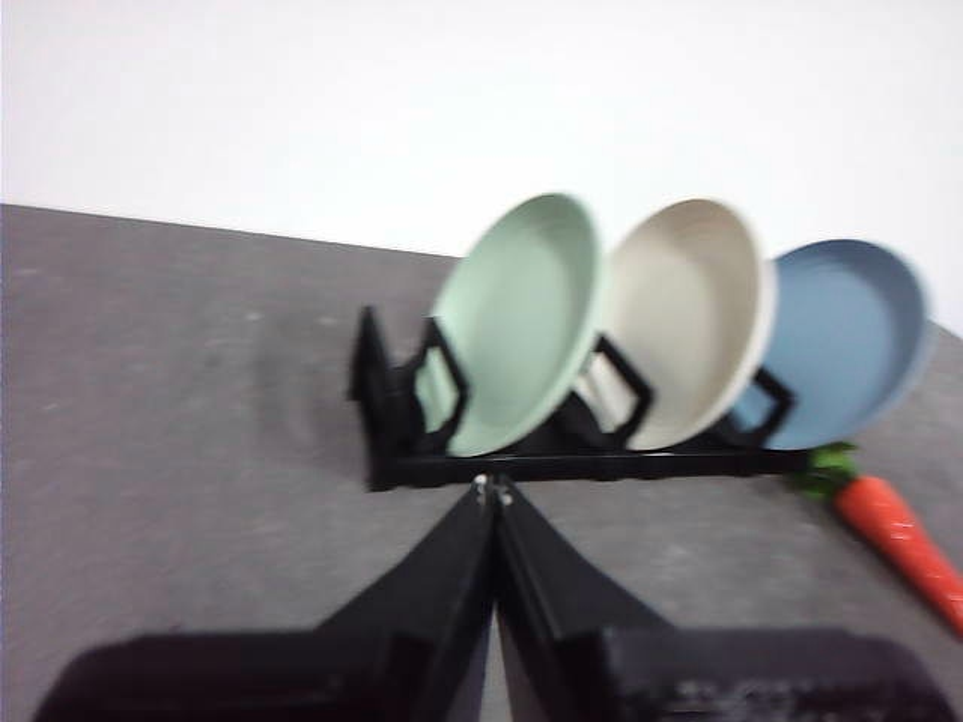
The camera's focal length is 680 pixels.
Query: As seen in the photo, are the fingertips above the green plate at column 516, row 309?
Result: No
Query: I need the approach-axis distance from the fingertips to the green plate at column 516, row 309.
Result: Approx. 39.7 centimetres
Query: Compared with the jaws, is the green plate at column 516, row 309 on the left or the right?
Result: Right
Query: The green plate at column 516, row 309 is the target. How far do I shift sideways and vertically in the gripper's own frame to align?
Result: 1.7 centimetres to the right, then 7.3 centimetres down
